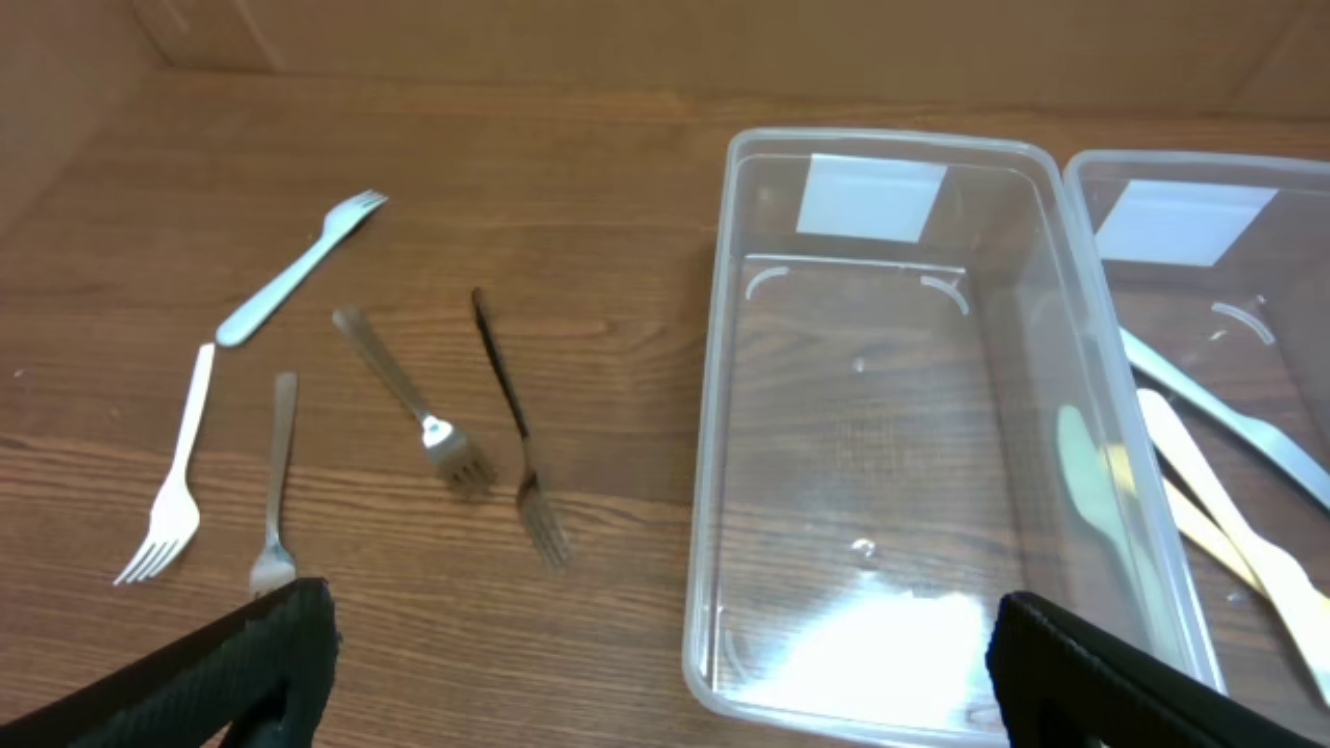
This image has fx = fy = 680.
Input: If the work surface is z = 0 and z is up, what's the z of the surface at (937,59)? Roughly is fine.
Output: It's 38mm up.
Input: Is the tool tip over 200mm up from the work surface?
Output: yes
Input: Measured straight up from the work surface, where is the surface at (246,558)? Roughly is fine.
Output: Its height is 0mm.
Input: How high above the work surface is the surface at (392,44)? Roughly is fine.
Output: It's 31mm up.
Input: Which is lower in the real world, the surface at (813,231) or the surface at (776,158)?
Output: The surface at (813,231) is lower.
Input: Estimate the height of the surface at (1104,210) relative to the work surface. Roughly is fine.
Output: Its height is 65mm.
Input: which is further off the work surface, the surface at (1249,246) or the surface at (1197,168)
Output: It's the surface at (1197,168).
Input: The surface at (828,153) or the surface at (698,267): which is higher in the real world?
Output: It's the surface at (828,153).
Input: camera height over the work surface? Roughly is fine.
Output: It's 356mm up.
